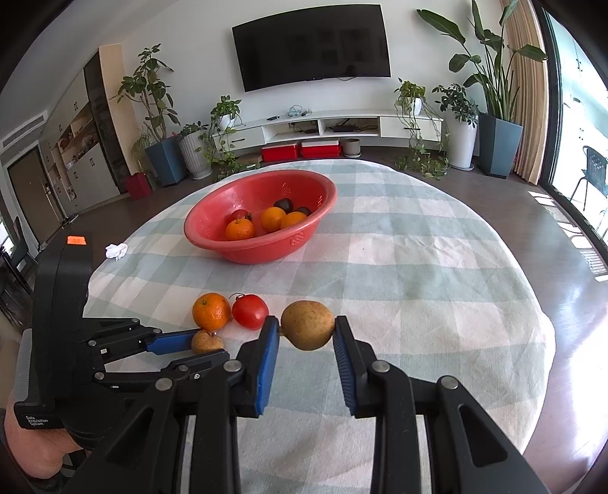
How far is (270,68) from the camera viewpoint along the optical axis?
61.06 inches

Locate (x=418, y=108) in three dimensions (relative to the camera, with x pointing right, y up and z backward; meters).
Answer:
(0.893, 1.224, -1.373)

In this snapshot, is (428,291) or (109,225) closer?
(428,291)

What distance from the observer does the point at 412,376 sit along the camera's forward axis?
0.146m

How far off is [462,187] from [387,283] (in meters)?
1.670

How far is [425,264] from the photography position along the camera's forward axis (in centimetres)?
22.8

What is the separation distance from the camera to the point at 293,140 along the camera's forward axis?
186.5 centimetres

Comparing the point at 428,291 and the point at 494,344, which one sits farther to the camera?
the point at 428,291

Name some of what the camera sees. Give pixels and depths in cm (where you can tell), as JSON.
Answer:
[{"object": "larger tan fruit", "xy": [308, 325], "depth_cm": 10.8}, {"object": "bowl", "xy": [205, 236]}, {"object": "crumpled white tissue", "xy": [116, 251], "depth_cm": 33.8}]

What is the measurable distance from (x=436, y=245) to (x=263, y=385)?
0.253 meters

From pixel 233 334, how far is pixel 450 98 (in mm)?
2159

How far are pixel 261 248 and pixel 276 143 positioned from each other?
211.2 cm

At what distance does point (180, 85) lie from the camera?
1679 mm

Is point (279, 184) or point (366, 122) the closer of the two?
point (279, 184)

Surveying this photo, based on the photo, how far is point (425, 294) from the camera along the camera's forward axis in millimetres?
199

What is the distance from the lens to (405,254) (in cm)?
24.5

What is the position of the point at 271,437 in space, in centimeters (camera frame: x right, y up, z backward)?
(-2.3, -12.1, -12.8)

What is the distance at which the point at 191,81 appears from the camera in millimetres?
1652
